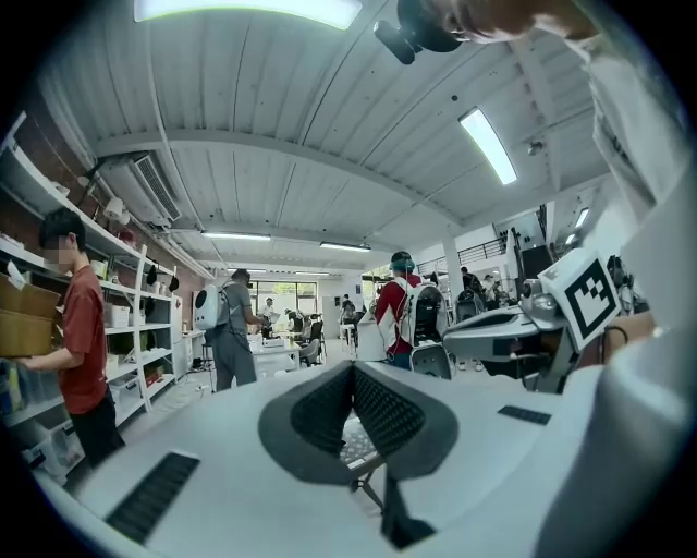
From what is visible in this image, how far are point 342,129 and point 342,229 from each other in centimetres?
211.3

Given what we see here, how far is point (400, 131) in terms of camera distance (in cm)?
128.3

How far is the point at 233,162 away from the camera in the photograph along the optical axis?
1.448 m

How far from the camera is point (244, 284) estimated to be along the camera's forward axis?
1.564 meters

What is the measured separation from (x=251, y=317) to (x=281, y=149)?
5.482ft

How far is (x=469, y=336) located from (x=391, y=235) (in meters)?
3.800

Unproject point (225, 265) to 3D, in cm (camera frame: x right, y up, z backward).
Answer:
(-336.0, 38.5, -396.4)

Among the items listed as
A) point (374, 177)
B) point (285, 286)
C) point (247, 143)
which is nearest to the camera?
point (247, 143)

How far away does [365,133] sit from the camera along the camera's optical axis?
4.362ft

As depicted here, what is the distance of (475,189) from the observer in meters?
2.025

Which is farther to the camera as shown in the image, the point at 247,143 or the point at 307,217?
the point at 307,217

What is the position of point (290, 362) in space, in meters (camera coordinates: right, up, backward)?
(-0.718, -1.058, -1.896)

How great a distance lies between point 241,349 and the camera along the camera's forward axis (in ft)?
4.260

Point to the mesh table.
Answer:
(354, 443)

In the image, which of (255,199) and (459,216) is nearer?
(255,199)

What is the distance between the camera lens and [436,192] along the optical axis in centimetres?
210.0

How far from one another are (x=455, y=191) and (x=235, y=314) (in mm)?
3348

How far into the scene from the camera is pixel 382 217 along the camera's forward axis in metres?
2.952
